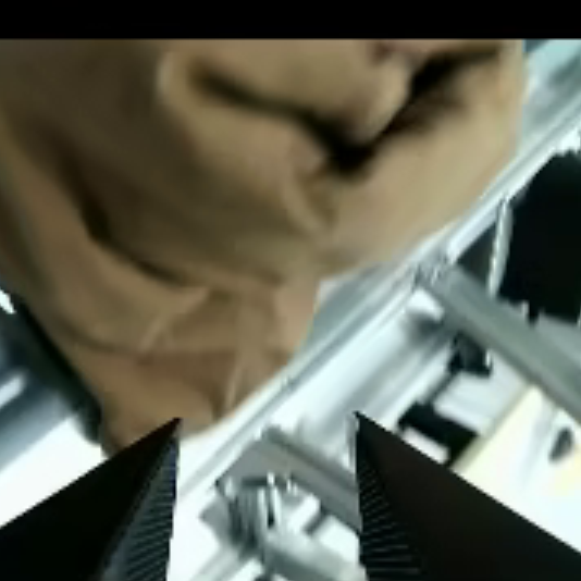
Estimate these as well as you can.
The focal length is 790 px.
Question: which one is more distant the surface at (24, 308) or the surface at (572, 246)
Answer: Probably the surface at (572, 246).

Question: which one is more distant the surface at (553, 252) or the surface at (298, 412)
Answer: Probably the surface at (553, 252).

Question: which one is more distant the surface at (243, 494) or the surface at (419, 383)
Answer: Probably the surface at (419, 383).

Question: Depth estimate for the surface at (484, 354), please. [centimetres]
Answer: Depth: 66.3 cm.

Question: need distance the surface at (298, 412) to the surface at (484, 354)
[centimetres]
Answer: Close to 25.2 cm.

